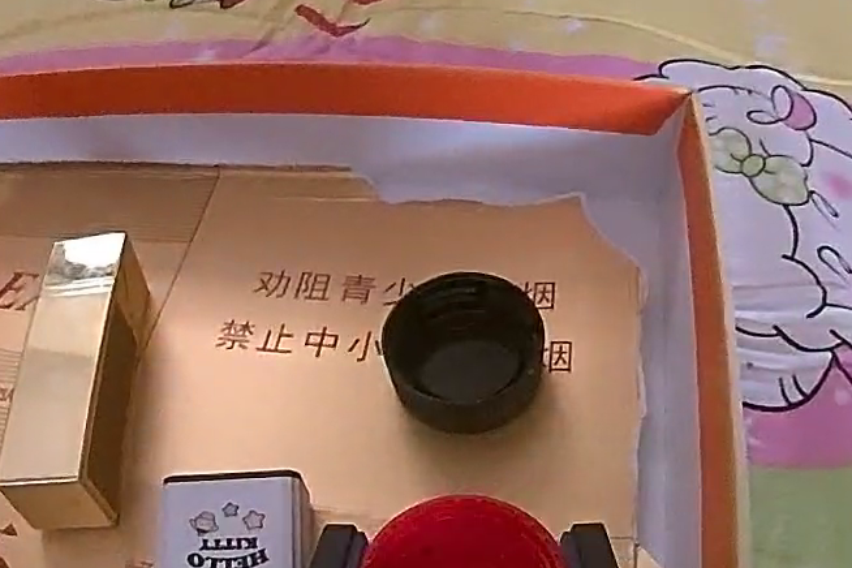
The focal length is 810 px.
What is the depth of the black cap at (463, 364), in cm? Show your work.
True size ≈ 3.1 cm
Opposite edges: (463, 272), (463, 433)
Size in the image = 433 - 272 = 161 px
Distance = focal length × true size / size in the image = 810 × 3.1 / 161 = 15.6 cm
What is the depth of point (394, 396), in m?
0.153
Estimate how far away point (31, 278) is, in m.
0.172
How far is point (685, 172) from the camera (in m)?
0.155
